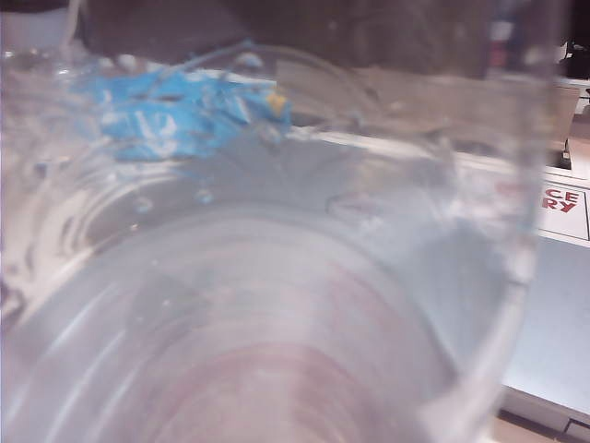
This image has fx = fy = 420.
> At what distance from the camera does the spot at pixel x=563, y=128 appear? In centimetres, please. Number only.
46.3
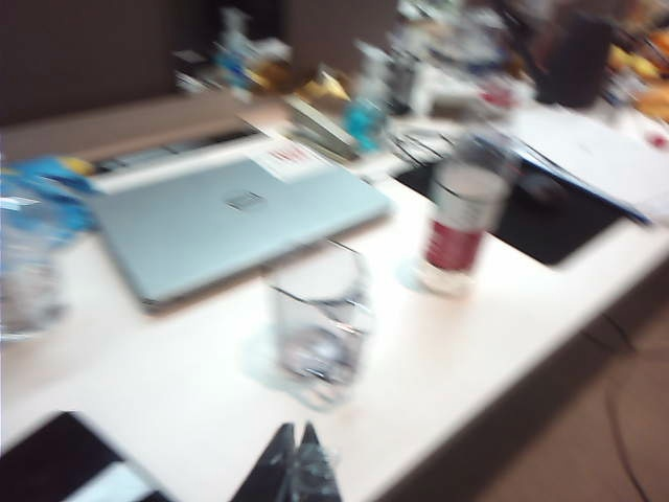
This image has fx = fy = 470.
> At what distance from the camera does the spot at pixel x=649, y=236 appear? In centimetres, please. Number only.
62.1
